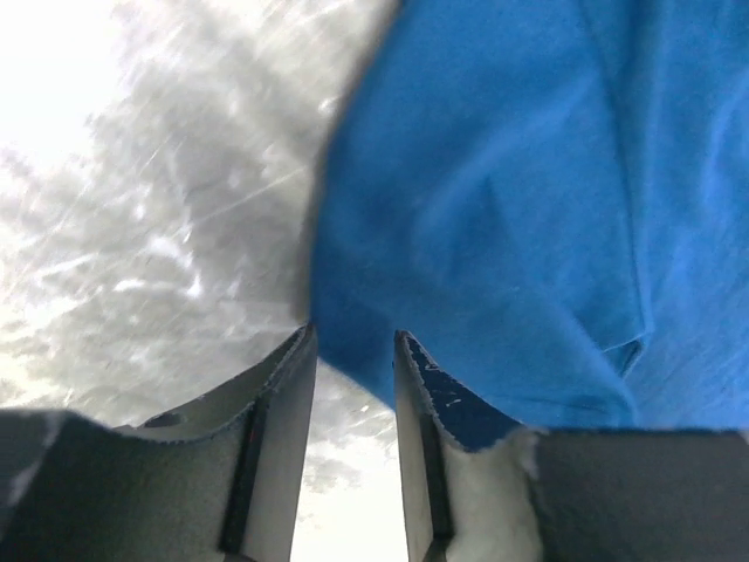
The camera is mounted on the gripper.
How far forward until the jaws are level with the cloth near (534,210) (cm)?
5.6
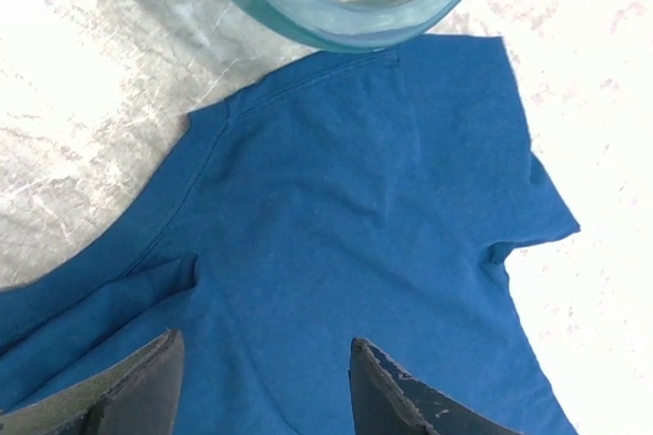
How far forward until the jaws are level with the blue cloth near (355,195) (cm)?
16.5
